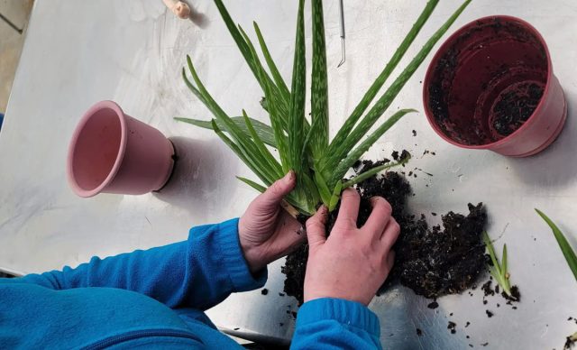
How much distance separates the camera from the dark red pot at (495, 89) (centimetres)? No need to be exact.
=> 93 cm.
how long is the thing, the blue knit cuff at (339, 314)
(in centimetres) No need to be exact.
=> 9 cm.
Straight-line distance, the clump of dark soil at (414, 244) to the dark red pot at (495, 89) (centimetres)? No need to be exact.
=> 22 cm.
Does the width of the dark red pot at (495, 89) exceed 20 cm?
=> No.
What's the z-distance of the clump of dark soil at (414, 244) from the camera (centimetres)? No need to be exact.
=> 92 cm.
